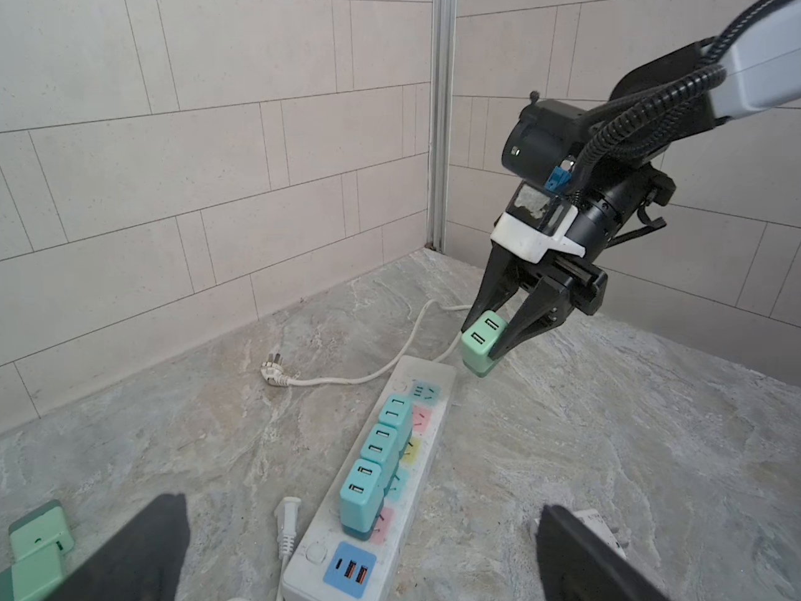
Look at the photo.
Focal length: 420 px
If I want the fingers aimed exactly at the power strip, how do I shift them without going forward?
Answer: 2cm to the left, 27cm down
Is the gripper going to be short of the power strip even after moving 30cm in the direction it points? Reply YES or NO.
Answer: NO
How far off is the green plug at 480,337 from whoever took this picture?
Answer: about 37cm
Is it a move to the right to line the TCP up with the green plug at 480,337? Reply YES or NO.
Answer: YES
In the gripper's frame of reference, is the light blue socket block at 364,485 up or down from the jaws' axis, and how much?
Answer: 22cm down
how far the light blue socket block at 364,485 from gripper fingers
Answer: about 28cm
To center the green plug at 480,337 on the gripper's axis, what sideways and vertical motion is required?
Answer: 10cm to the right, 13cm down
